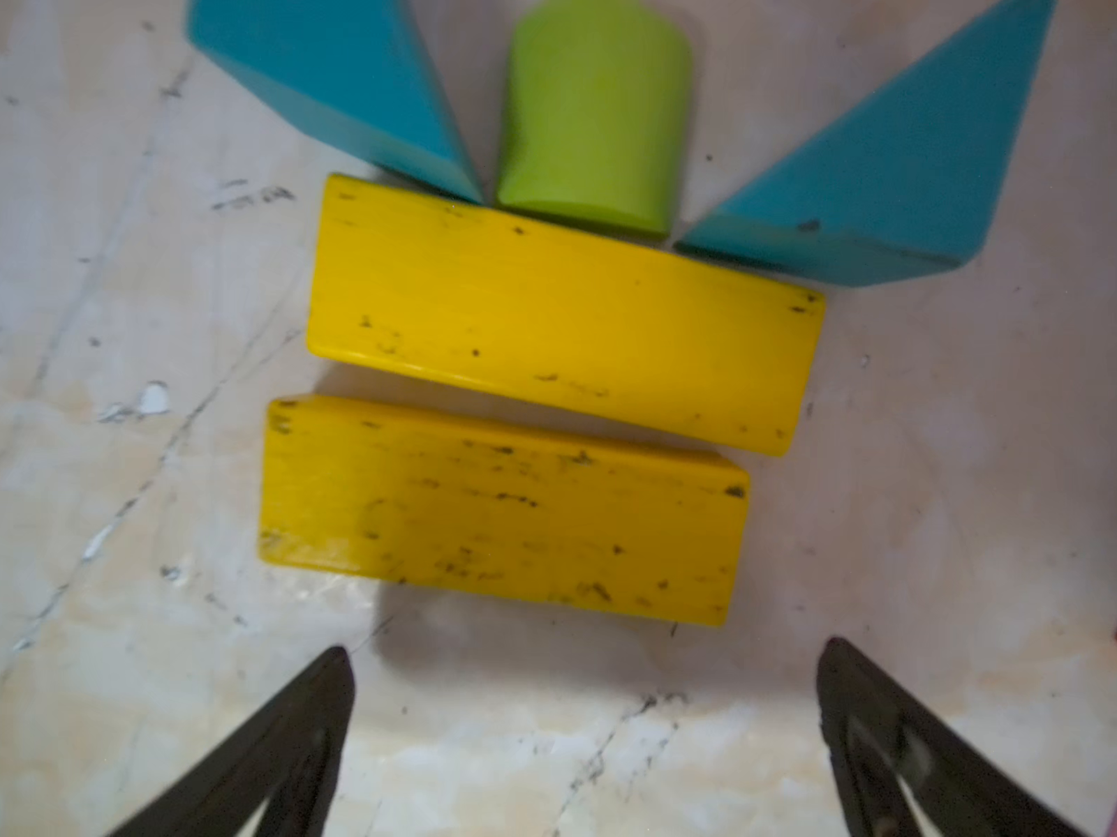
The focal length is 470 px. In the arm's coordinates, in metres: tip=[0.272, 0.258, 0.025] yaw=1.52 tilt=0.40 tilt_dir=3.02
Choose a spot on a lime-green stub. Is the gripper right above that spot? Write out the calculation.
Lime-green stub: at (593, 109)
Where the gripper would land: (575, 646)
Offset right in the image ~ 0.001 m
Offset up in the image ~ 0.099 m
Image right, in the arm's axes = (cos(yaw), sin(yaw)) = (cos(1.52), sin(1.52)) = (0.051, 0.999)
Image up, in the arm's axes = (-sin(yaw), cos(yaw)) = (-0.999, 0.051)
Move = offset right * image right + offset up * image up = 0.001 * (0.051, 0.999) + 0.099 * (-0.999, 0.051) = (-0.099, 0.006) m
New position = tip + move = (0.272, 0.258) + (-0.099, 0.006) = (0.173, 0.264) m
Distance to move = sqrt((-0.099)**2 + 0.006**2) = 0.099 m
Lined up (within 0.02 m)? 0.099 >= 0.02, so no
